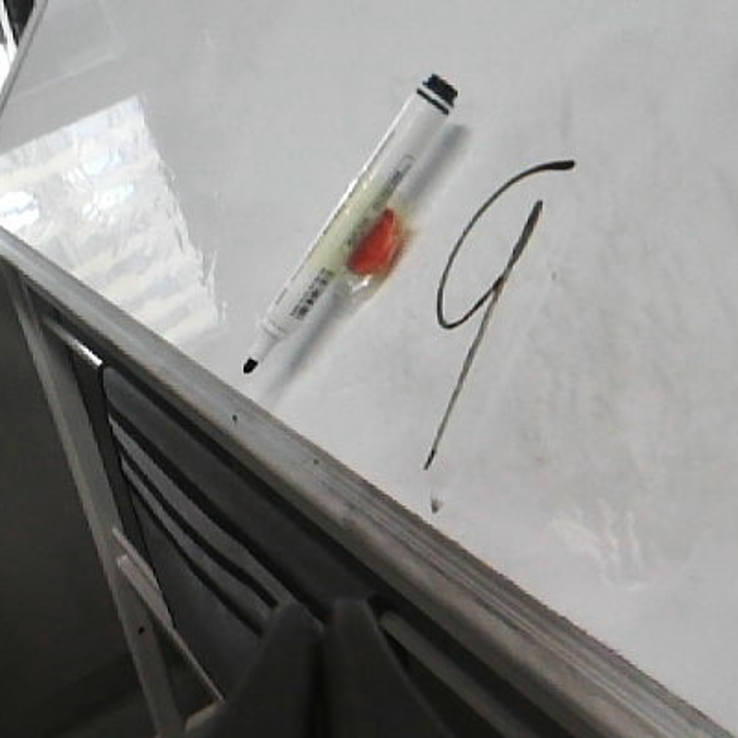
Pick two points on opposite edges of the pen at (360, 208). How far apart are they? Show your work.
True span ~ 14.0 cm
Edges: (252, 370), (445, 82)
Span in the image = sqrt((445 - 252)**2 + (370 - 82)**2) = 347 px
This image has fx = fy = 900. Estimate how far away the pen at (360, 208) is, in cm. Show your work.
Distance from the camera = focal length * true span / span in the image = 900 * 14.0 / 347 = 36.3 cm
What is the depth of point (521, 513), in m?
0.286
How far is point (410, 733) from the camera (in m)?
0.081
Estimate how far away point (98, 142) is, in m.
0.620
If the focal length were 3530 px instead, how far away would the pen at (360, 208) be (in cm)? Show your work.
Distance from the camera = focal length * true span / span in the image = 3530 * 14.0 / 347 = 142.4 cm
